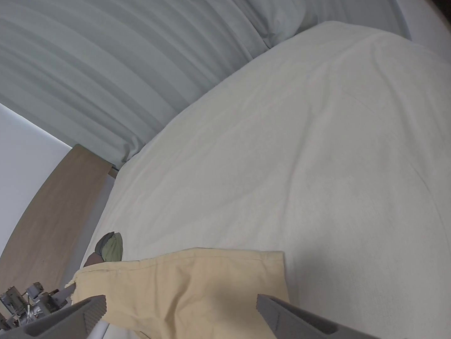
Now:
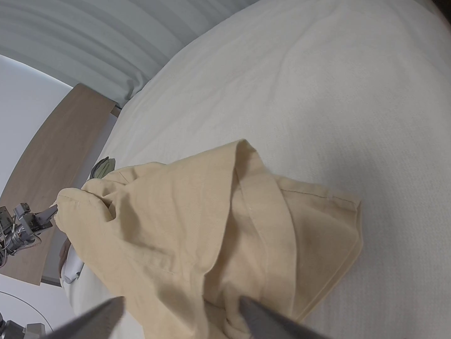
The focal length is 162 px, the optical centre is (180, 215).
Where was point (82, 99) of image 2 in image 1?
[81, 160]
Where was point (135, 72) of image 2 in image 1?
[131, 137]
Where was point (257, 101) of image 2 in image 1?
[271, 232]
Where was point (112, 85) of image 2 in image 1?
[109, 148]
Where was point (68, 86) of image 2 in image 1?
[67, 146]
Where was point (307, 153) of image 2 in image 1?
[310, 294]
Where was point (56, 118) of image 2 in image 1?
[56, 179]
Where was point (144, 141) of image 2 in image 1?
[155, 230]
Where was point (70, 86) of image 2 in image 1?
[69, 146]
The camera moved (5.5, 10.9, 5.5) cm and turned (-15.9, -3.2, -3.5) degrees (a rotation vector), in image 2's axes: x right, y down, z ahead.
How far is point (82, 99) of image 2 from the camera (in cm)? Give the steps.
Same point in image 1: (81, 160)
Lens distortion: too large to triangulate
Depth ≈ 100.4 cm
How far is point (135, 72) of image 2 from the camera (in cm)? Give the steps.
Same point in image 1: (131, 137)
Lens distortion: too large to triangulate
Depth ≈ 95.7 cm
